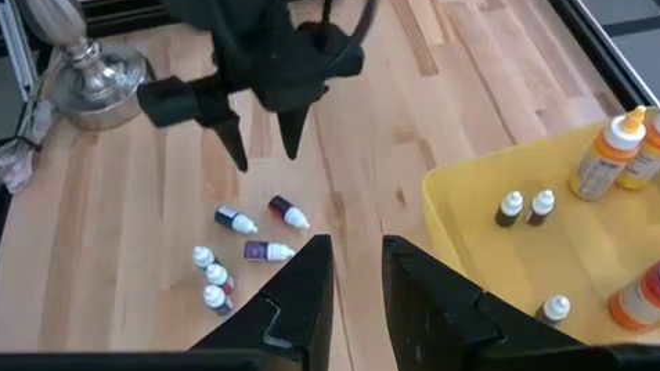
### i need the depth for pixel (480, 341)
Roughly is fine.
Somewhere near 6cm.

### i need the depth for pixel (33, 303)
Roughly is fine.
Somewhere near 45cm.

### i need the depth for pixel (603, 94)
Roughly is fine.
Somewhere near 53cm.

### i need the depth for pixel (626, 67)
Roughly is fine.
Somewhere near 53cm.

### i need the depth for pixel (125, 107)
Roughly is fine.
Somewhere near 56cm.

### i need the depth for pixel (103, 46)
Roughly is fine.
Somewhere near 59cm.

